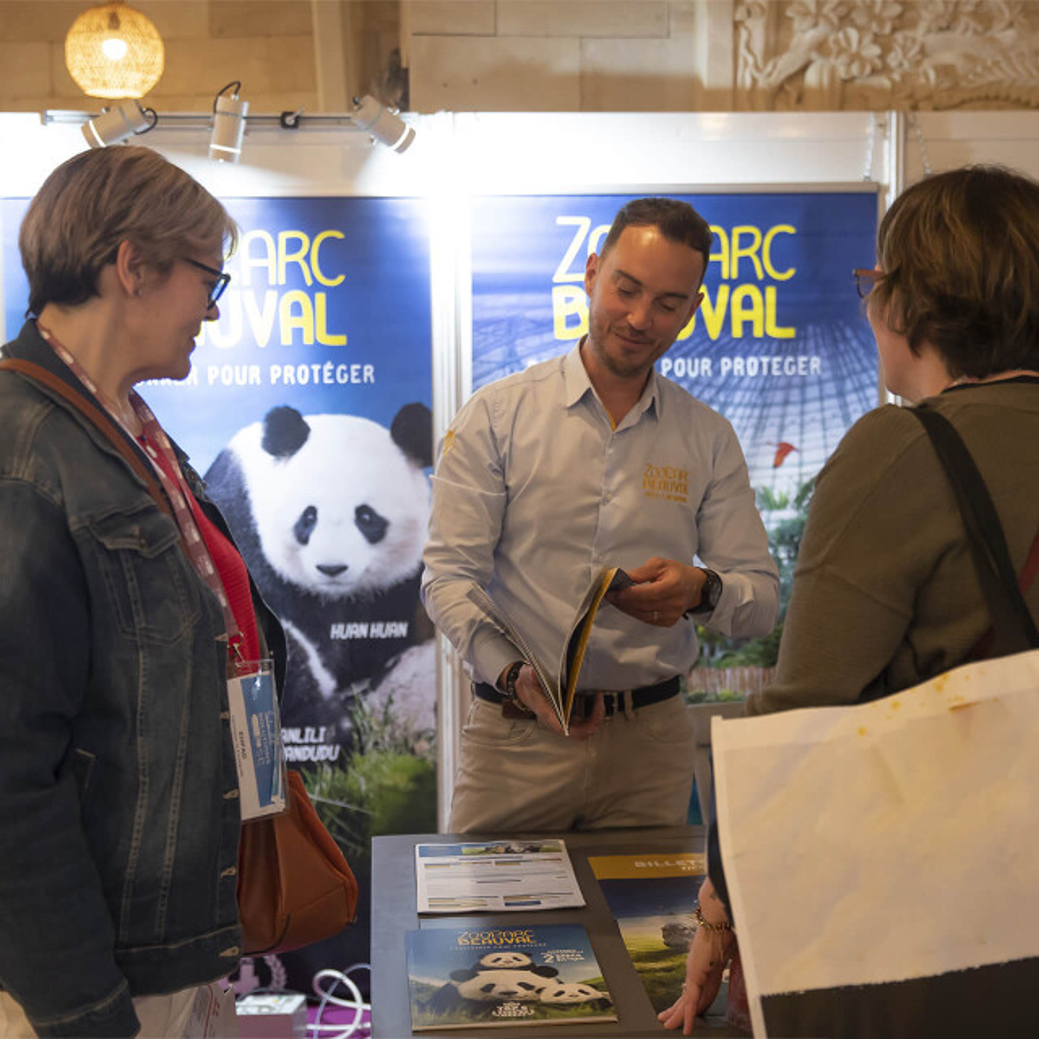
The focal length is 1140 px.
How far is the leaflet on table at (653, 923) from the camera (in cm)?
173.0
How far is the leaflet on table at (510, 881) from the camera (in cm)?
184.7
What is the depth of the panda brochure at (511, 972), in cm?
150.5
